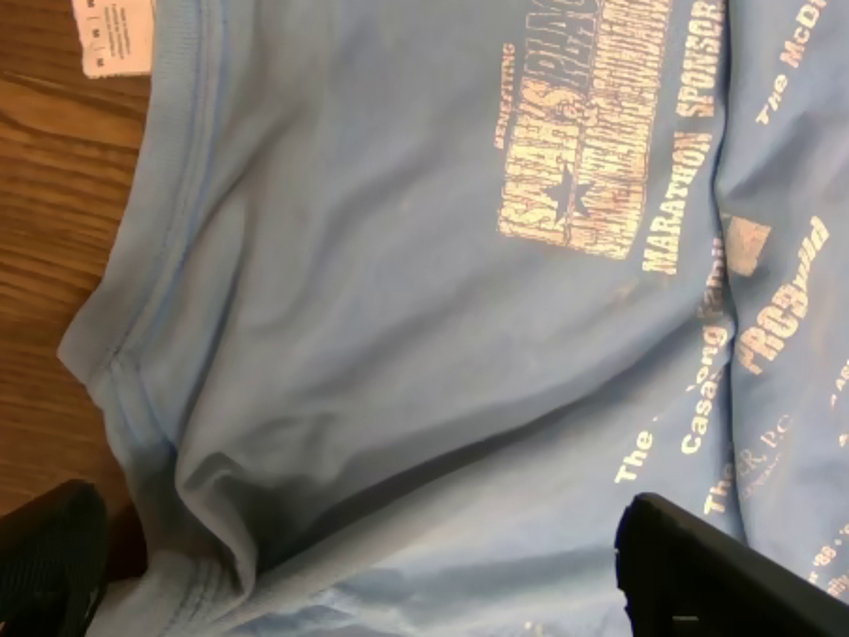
Which is closer, the shirt located at (478, 337) or the white tag located at (111, 29), to the gripper fingertips? Answer in JSON. -> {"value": "shirt"}
